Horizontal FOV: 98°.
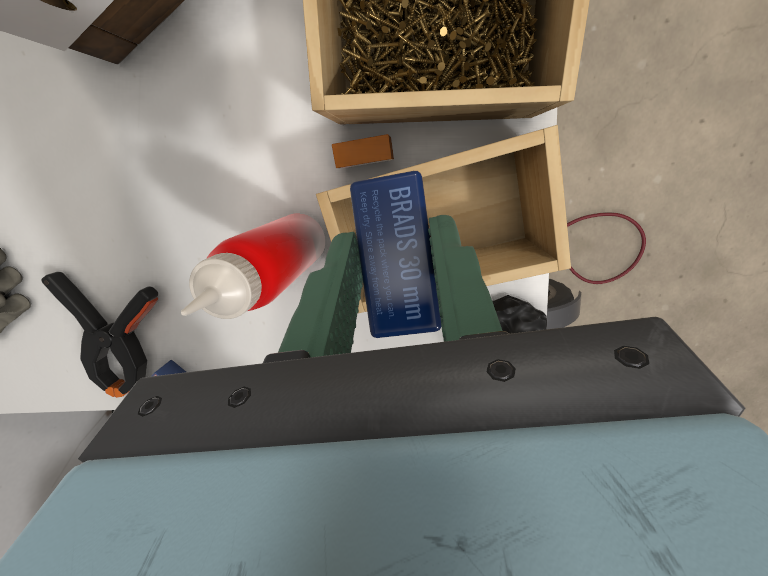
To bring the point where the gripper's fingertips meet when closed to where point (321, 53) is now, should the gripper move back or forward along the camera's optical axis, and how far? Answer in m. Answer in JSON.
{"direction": "forward", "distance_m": 0.065}

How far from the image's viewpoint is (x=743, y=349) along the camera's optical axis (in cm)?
124.6

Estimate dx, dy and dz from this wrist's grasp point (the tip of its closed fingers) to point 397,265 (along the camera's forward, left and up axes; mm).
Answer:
(-8, -1, -10)

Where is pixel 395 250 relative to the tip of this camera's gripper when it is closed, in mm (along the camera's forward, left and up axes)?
(-8, 0, -4)

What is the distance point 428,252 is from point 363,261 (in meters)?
0.03

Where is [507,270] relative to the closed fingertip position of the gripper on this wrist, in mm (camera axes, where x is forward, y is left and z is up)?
(101, -88, -7)

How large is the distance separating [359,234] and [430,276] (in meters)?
0.04

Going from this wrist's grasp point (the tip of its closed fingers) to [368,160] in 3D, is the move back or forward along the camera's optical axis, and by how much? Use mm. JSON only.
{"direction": "forward", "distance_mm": 137}

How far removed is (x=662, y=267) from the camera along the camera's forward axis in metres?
1.17

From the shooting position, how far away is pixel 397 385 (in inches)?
2.38

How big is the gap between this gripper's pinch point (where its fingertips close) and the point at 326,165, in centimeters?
20.3

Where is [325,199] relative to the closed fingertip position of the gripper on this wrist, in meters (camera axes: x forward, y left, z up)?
(0.095, 0.048, 0.045)

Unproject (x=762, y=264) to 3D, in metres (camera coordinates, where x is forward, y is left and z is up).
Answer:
(1.137, -1.291, 0.080)

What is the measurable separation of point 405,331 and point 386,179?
6.6 cm

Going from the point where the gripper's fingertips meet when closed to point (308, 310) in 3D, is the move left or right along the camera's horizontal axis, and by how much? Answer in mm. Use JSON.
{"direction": "left", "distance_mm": 29}

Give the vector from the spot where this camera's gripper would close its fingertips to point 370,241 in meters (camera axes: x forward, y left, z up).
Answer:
(-0.007, 0.011, 0.000)

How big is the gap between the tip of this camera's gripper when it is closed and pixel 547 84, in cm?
18.1

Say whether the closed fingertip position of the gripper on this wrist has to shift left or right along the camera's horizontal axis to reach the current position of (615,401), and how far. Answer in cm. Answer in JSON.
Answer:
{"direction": "right", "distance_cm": 2.9}

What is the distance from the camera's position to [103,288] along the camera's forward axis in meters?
0.39

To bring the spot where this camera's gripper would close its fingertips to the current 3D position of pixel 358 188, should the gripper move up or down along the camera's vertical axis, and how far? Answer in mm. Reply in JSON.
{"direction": "up", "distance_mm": 23}
